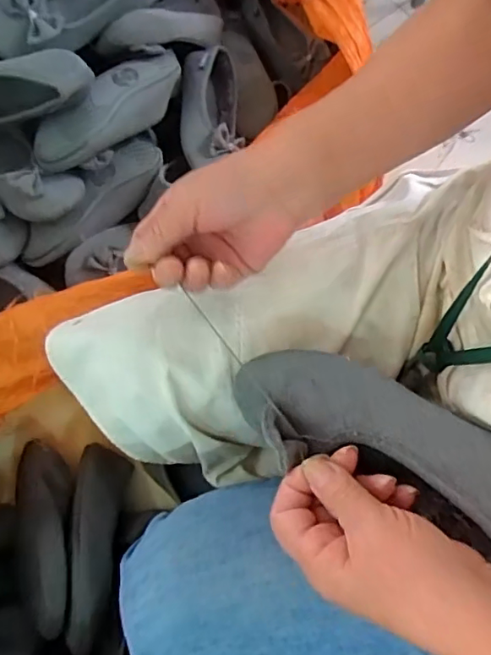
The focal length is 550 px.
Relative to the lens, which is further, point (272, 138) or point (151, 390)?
point (151, 390)

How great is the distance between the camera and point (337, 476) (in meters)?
0.316

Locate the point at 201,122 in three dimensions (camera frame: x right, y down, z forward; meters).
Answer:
(-0.066, -0.308, 0.798)

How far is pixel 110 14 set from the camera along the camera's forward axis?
2.323 feet

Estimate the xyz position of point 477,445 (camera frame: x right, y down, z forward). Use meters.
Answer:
(0.136, 0.068, 0.319)

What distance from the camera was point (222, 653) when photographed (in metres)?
0.345

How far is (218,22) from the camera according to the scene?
33.20 inches

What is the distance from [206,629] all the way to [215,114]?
0.717 m

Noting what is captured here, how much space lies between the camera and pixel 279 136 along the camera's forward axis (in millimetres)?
335

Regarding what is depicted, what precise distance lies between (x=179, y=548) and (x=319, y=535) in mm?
109

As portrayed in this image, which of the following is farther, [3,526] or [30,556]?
[3,526]

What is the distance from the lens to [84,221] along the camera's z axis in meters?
0.763

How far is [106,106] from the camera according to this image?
70.3 centimetres

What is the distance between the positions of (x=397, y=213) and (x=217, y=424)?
0.219 m

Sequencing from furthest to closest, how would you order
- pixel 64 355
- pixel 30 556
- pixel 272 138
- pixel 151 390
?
1. pixel 30 556
2. pixel 64 355
3. pixel 151 390
4. pixel 272 138

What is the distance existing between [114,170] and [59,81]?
0.148 meters

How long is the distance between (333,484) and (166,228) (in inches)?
7.25

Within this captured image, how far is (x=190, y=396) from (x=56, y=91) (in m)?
0.456

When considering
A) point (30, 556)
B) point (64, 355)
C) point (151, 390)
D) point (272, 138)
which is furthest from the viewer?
point (30, 556)

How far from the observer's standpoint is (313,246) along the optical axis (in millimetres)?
428

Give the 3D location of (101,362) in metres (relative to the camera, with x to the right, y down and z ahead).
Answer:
(-0.106, 0.025, 0.418)

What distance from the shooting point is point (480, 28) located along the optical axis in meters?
0.323
